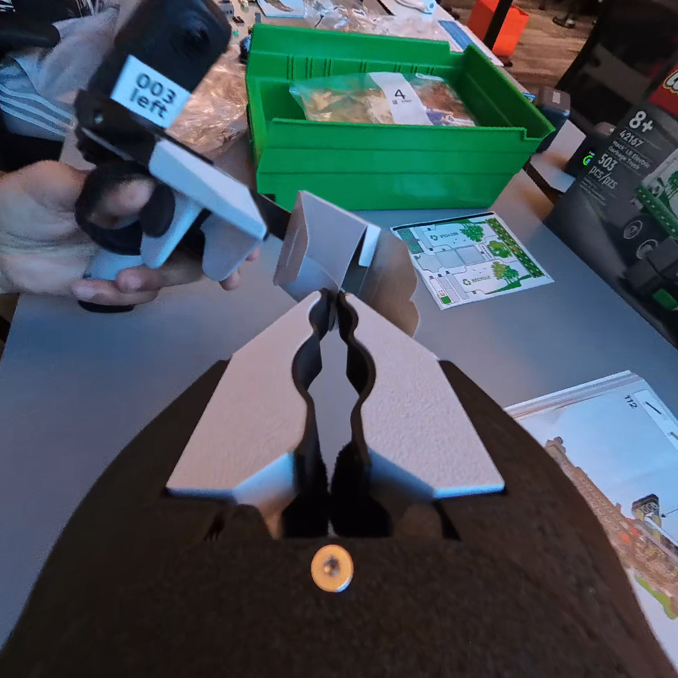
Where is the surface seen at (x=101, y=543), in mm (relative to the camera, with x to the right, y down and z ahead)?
(-39, 33, 57)

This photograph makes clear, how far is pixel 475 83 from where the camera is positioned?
0.432 meters

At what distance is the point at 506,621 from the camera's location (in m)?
0.045

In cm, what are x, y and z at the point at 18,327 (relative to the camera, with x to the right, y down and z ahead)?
(-24.4, -1.0, 26.2)

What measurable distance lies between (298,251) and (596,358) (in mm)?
315

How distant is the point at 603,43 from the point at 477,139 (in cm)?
149.1

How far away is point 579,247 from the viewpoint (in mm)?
393

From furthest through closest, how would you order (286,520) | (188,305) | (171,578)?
1. (188,305)
2. (286,520)
3. (171,578)

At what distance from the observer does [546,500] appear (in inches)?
2.48

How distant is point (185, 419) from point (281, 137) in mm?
288

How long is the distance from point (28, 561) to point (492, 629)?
10.08 inches

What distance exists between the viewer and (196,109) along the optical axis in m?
0.410

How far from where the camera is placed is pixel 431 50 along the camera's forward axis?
431 mm

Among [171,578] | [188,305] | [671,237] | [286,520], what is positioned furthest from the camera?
[671,237]

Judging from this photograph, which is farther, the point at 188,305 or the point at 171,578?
the point at 188,305

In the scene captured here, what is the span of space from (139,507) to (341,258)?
0.369 feet

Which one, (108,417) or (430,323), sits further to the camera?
(430,323)

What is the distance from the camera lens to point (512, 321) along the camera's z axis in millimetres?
333

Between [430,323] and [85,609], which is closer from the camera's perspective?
[85,609]

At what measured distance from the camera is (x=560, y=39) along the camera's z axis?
3.343 metres

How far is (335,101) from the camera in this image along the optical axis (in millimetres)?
377

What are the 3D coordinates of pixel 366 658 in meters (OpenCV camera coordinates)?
(0.003, 0.038, 0.043)

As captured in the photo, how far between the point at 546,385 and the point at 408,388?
26.9 centimetres
